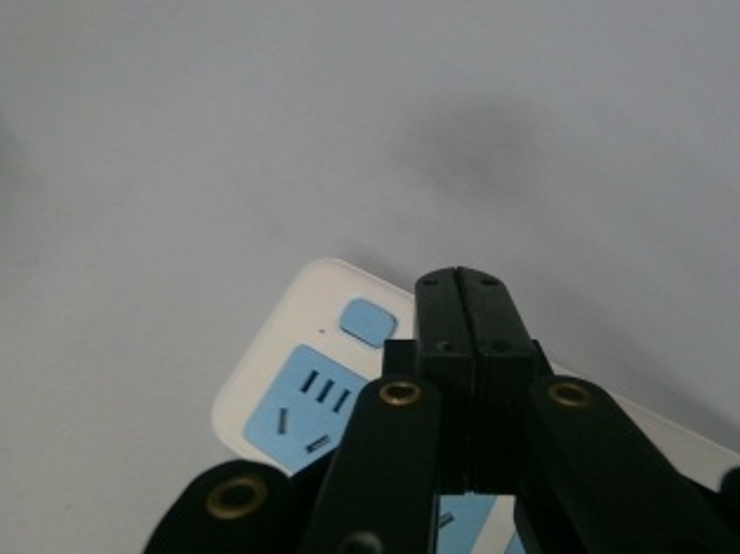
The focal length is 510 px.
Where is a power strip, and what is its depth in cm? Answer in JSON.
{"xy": [309, 361], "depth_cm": 16.5}
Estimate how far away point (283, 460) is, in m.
0.153
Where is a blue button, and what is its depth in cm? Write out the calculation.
Pixel: (366, 319)
Edge pixels: (358, 339), (377, 306)
Span in pixels = sqrt((377 - 358)^2 + (339 - 306)^2) = 38 px
Actual span: about 1.2 cm
Depth = focal length * actual span / span in pixels = 510 * 1.2 / 38 = 16.1 cm
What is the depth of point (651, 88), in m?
0.215
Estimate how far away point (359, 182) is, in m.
0.224
